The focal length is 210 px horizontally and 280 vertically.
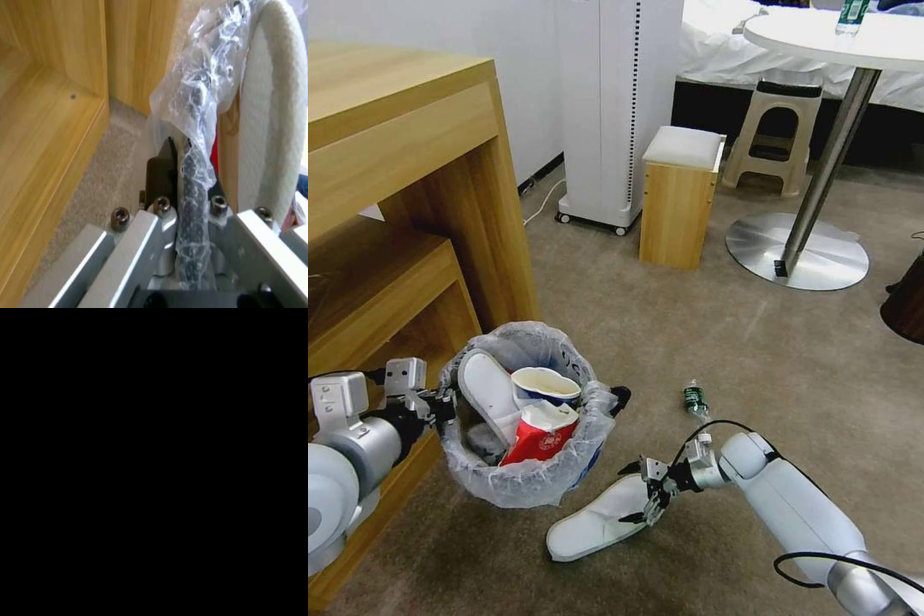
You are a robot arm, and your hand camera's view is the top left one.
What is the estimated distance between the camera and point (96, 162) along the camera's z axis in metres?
0.57

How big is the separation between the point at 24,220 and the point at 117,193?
211mm

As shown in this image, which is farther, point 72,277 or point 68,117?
point 68,117

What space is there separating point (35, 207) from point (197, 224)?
407mm

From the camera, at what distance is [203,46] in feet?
0.42

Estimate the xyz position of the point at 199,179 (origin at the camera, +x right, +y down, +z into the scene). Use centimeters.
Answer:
(2.4, 1.0, 10.9)

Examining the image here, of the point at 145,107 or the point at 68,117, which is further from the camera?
the point at 145,107

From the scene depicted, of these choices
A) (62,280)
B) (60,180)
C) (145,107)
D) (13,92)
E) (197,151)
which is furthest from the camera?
(145,107)

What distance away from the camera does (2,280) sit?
361 millimetres

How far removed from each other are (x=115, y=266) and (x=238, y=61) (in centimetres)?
11.7

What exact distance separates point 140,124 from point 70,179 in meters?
0.24

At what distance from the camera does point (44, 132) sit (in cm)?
48.1

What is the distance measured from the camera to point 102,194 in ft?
1.76

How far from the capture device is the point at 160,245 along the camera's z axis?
0.317ft

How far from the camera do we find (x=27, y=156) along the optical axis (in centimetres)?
45.2

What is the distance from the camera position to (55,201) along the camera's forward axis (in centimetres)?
44.9

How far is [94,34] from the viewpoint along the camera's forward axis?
427mm

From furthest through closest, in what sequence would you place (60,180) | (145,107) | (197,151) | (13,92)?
(145,107) → (13,92) → (60,180) → (197,151)

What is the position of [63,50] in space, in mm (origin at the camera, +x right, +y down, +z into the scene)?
(-212, -182, 494)

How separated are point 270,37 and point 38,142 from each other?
1.561 feet

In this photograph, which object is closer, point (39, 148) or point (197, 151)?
point (197, 151)

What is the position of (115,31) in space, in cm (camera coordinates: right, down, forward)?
(-9.1, -21.8, 49.6)
